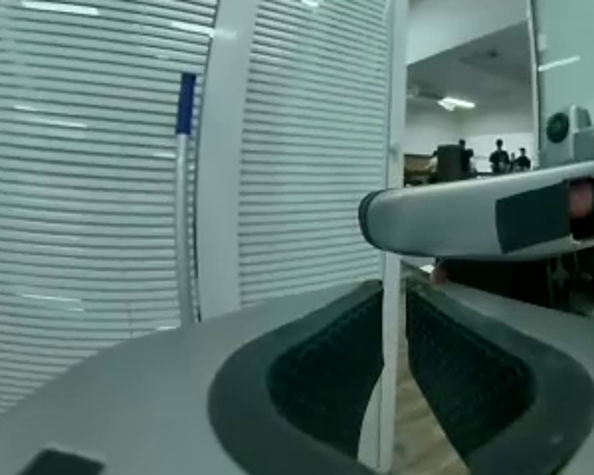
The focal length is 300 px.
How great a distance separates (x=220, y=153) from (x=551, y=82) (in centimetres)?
153.6

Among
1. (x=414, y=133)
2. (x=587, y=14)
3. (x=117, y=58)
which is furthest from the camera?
(x=414, y=133)

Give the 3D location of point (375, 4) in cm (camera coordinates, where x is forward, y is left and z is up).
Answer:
(66.4, -19.4, 66.4)

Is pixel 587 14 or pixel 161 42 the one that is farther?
pixel 587 14

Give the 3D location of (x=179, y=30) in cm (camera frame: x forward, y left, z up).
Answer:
(56.9, 29.3, 42.7)

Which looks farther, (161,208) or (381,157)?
(381,157)

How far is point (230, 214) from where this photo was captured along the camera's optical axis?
708 millimetres

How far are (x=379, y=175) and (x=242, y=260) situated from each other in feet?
1.38

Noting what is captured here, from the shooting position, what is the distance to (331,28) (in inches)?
25.82

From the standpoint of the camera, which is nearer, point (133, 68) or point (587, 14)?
point (133, 68)

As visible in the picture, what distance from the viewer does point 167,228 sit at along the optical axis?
0.68m

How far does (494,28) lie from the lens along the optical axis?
5.201 ft

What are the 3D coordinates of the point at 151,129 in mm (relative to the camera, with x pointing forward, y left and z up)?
(617, 321, 208)

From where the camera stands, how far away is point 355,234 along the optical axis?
826 mm

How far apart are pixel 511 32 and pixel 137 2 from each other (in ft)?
8.31

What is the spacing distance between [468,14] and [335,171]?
236.4 centimetres

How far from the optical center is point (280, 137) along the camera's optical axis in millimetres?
700

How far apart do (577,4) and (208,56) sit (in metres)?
1.67

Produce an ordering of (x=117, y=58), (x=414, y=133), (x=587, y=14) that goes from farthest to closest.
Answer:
1. (x=414, y=133)
2. (x=587, y=14)
3. (x=117, y=58)

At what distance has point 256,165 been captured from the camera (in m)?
0.70

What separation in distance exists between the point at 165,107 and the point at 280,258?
1.419 ft

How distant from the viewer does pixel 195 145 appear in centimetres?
65.2

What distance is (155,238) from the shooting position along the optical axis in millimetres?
680
